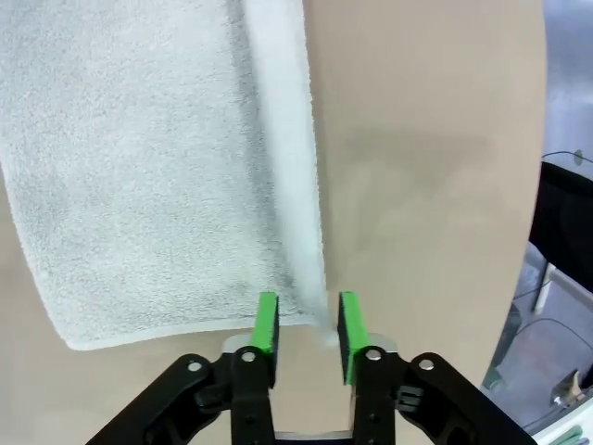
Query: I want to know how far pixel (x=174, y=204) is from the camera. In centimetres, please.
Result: It's 15.9 cm away.
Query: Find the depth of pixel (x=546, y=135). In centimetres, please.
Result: Somewhere near 112.9 cm.
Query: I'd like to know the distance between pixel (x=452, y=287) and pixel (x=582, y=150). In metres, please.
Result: About 1.667 m.
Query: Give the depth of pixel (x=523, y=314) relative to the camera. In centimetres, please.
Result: The depth is 146.8 cm.
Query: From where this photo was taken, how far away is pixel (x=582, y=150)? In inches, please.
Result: Approximately 46.4 in.
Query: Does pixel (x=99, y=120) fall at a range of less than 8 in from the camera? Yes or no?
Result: yes
